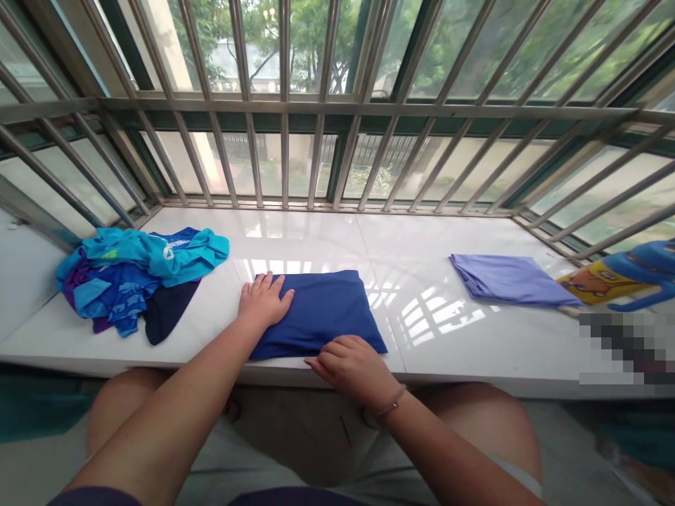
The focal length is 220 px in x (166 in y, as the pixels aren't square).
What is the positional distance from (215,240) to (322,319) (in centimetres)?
41.6

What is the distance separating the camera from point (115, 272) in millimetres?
419

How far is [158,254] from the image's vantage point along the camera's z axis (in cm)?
43.5

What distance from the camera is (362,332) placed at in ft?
1.560

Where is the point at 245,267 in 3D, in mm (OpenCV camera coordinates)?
(-563, 121, 1255)

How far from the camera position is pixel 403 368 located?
0.474 meters

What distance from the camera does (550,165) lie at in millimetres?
877

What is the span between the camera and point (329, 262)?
134.9cm

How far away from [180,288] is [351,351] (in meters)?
0.437

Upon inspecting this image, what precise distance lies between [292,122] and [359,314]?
73.2 cm

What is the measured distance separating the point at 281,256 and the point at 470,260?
0.857m

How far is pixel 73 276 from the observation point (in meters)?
0.390

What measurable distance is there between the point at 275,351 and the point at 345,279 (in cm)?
26.6

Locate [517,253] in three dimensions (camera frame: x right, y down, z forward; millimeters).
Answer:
(625, -3, 930)

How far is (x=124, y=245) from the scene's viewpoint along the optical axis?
0.434 meters

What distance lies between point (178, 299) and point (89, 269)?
0.773 ft

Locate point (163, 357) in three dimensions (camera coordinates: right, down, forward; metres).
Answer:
(-0.348, 0.280, 0.388)

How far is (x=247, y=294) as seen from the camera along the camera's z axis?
50.2 cm
